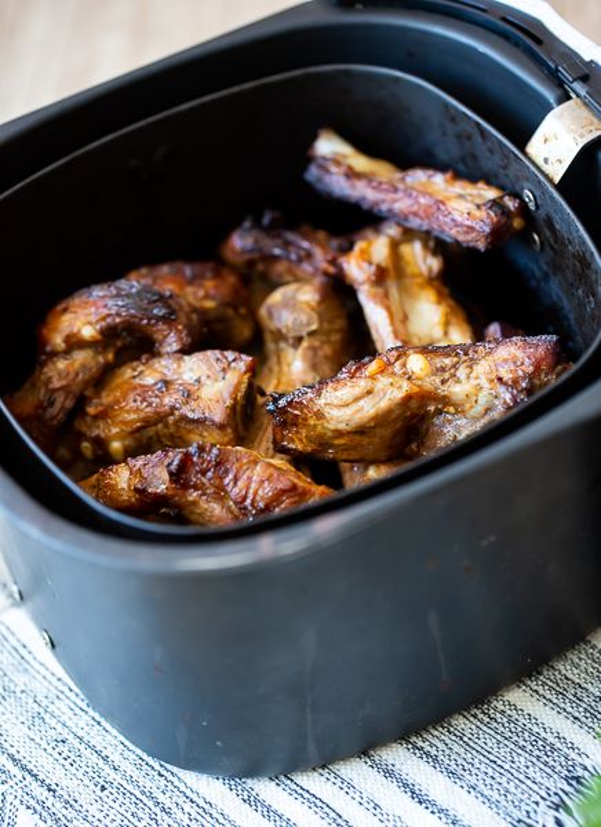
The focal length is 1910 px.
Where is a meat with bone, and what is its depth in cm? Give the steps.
Location: (411, 397)
Endpoints: (273, 433), (560, 359)
Size in pixels = √((560 − 273)² + (433 − 359)²) = 296 px
Real size ≈ 10.0 cm
Distance from the camera = focal length × real size ÷ size in pixels = 1910 × 10.0 ÷ 296 = 64.5 cm
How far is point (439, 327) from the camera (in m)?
0.704
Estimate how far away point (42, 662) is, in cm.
71.0
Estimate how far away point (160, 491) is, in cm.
63.3
